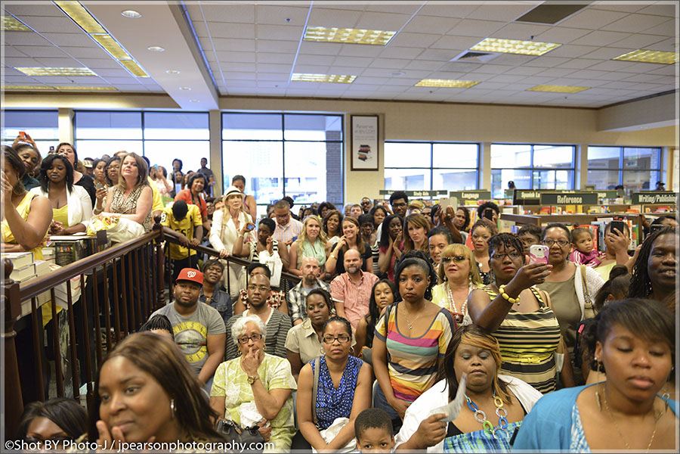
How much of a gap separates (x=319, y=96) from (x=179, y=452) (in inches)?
420

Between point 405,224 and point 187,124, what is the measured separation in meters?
8.75

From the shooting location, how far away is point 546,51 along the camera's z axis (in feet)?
24.6

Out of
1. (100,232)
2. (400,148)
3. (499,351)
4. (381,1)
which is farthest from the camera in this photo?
(400,148)

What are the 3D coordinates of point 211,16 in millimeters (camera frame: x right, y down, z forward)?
(-1745, -2868, 5797)

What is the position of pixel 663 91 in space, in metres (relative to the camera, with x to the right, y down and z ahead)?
(8.18, -3.43, 10.74)

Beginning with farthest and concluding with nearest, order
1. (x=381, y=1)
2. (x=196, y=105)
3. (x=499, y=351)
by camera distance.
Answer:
(x=196, y=105), (x=381, y=1), (x=499, y=351)

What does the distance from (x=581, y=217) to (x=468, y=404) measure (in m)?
4.74

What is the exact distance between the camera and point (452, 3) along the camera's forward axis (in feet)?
17.9

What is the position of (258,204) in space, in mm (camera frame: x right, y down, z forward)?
(-2239, -609, 11617)

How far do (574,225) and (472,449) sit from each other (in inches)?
177

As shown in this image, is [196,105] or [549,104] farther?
[549,104]

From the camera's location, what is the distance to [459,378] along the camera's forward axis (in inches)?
71.5

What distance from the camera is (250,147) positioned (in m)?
11.4

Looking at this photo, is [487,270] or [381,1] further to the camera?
[381,1]

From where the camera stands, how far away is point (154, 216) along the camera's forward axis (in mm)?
3916

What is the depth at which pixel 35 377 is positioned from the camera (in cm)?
183

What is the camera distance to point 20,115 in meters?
10.5

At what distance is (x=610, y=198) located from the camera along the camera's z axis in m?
7.90

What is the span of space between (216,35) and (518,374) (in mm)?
6418

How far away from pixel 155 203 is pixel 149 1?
6.89ft

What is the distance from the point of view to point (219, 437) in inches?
50.6
